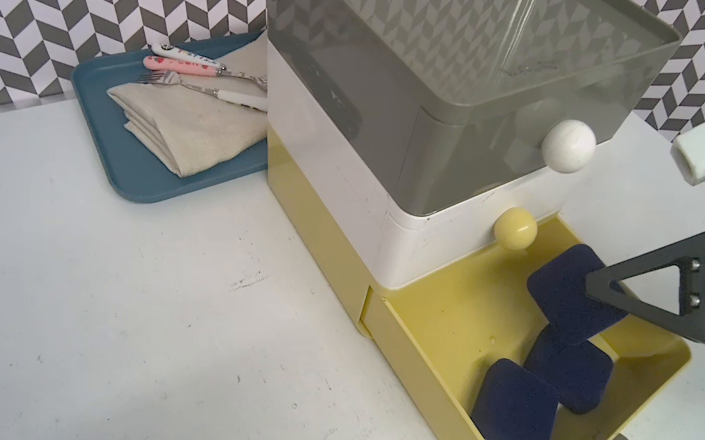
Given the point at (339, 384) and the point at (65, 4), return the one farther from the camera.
The point at (65, 4) sits farther back.

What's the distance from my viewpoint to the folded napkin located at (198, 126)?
Close to 17.6 in.

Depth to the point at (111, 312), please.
It's 13.4 in away.

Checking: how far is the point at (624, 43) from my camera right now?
I'd estimate 11.9 in.

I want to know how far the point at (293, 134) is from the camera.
Somewhere near 14.1 in.

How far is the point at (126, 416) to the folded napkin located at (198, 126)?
About 10.5 in.

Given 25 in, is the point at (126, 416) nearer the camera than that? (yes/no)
Yes

